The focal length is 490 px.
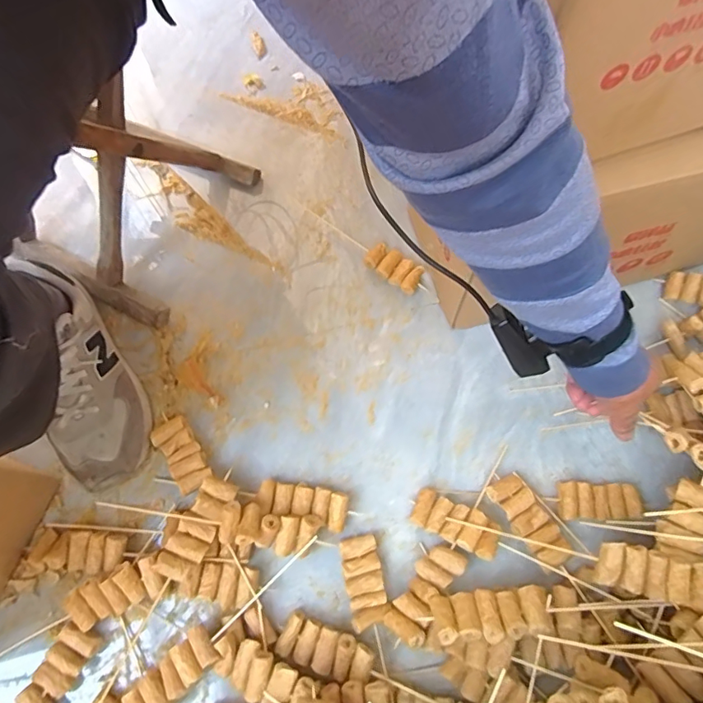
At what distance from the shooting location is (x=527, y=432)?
0.57 metres

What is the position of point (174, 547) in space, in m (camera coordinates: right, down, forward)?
(-0.171, 0.189, 0.484)

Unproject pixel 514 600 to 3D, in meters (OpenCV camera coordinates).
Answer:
(0.148, 0.225, 0.449)

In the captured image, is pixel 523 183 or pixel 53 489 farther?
pixel 53 489

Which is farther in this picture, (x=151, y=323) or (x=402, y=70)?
(x=151, y=323)

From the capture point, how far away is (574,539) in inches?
19.71

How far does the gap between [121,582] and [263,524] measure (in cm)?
14.4

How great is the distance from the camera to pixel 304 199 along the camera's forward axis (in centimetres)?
68.4

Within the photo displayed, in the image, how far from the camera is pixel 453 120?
0.20 metres

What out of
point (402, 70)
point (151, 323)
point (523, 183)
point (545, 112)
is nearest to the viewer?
point (402, 70)

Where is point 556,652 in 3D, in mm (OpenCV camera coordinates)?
(188, 276, 456)

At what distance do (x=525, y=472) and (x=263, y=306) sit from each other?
0.37 metres

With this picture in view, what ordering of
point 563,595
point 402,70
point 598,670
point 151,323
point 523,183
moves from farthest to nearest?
1. point 151,323
2. point 563,595
3. point 598,670
4. point 523,183
5. point 402,70

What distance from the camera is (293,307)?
2.065 ft

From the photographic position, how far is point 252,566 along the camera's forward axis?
50.1 centimetres

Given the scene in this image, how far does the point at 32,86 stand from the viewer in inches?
9.80

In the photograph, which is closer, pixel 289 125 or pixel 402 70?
pixel 402 70

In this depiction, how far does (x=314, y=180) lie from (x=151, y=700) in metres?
0.62

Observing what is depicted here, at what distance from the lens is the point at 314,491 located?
0.52 meters

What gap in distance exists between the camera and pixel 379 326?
2.023 ft

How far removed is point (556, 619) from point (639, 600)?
75 mm

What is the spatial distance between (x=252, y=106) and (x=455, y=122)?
66.0 cm

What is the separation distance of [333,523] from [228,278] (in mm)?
339
